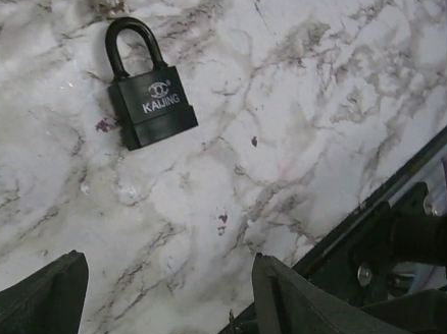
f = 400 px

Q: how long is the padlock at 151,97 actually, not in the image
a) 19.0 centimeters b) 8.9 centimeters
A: b
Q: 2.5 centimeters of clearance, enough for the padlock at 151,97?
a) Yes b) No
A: b
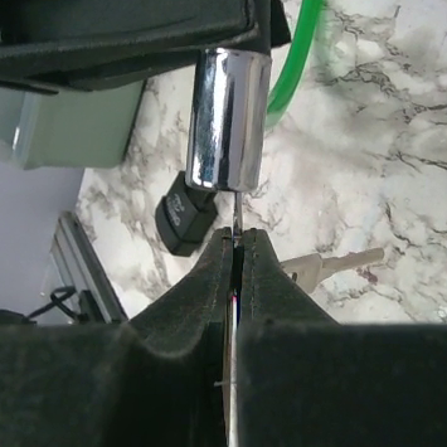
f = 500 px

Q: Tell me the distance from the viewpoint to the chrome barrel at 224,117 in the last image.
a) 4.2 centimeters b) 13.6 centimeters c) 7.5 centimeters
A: b
